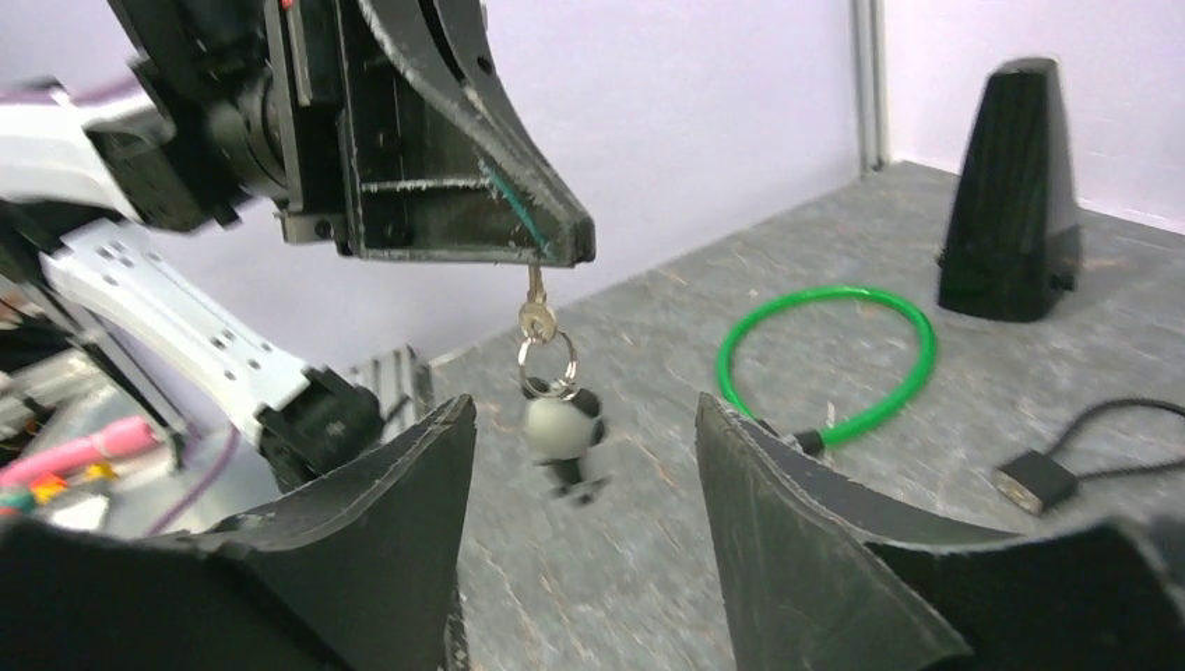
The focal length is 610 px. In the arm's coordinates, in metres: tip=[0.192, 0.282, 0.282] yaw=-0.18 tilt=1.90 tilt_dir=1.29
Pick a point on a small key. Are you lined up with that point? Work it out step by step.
Small key: at (537, 318)
Spot straight below the gripper: below the picture
Gap right in the picture ≈ -0.014 m
Gap up in the picture ≈ 0.045 m
Picture right, in the arm's axes = (cos(yaw), sin(yaw)) = (cos(-0.18), sin(-0.18)) = (0.984, -0.179)
Picture up, in the arm's axes = (-sin(yaw), cos(yaw)) = (0.179, 0.984)
Move = gap right * picture right + gap up * picture up = -0.014 * (0.984, -0.179) + 0.045 * (0.179, 0.984) = (-0.006, 0.047) m
New position = tip + move = (0.192, 0.282) + (-0.006, 0.047) = (0.186, 0.329) m
Length of the move = sqrt((-0.006)^2 + 0.047^2) = 0.047 m
Lined up (within 0.02 m)? 0.047 >= 0.02, so no
